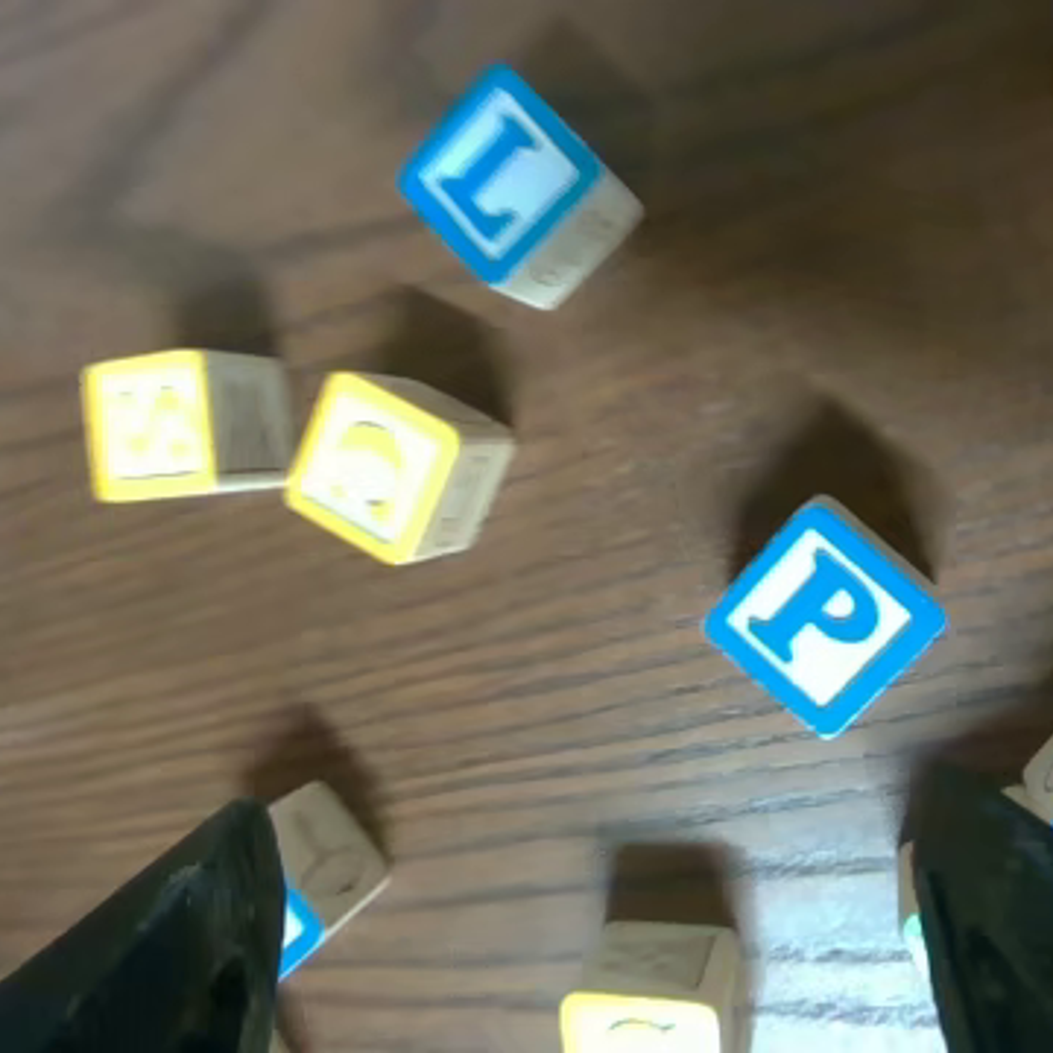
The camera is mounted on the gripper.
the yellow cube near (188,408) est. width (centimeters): 3
